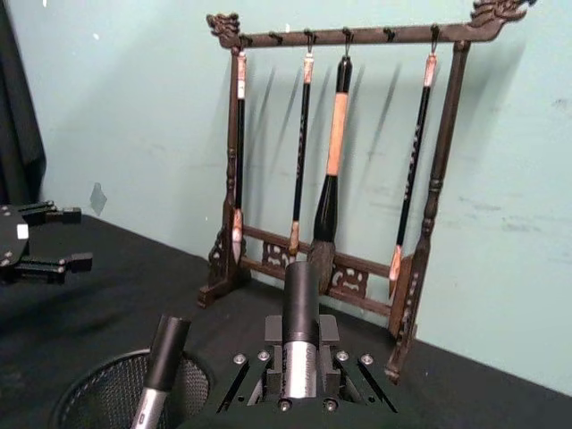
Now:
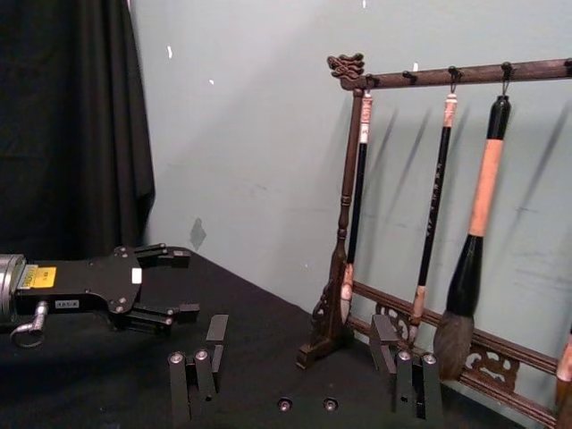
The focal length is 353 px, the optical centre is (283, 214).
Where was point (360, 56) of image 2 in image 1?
[235, 16]
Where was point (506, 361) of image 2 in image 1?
[359, 274]
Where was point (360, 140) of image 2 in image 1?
[238, 96]
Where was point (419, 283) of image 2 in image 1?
[294, 220]
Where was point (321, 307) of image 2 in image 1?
[216, 251]
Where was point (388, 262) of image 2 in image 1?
[275, 207]
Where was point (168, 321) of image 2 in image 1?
[60, 269]
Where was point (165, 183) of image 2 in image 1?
[56, 148]
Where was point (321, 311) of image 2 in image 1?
[216, 254]
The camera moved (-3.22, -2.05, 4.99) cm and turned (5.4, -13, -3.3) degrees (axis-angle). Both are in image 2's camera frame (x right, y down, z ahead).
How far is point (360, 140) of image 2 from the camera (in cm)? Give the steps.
Same point in image 1: (238, 96)
Lens distortion: small
With the camera's turn undone = (238, 96) rotated by (-5.4, 13, 3.3) degrees = (324, 132)
Shift in x = 324 - 360 = -36 px
Pixels from centre = 324 - 283 = 41 px
Depth = (focal length · move right - pixels from centre · move ahead) / shift = (353 · (-3.22) - 41 · 4.99) / (-36) = (-1136.66 - 204.59) / (-36) = -1341.25 / (-36) = 37.3 cm
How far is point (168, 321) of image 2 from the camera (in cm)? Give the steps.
Same point in image 1: (60, 269)
Lens distortion: small
With the camera's turn undone = (60, 269) rotated by (-5.4, 13, 3.3) degrees = (154, 286)
Shift in y = 286 - 321 = -35 px
Pixels from centre = 286 - 214 = 72 px
Depth = (focal length · move down - pixels from centre · move ahead) / shift = (353 · (-2.05) - 72 · 4.99) / (-35) = (-723.65 - 359.28) / (-35) = -1082.93 / (-35) = 30.9 cm
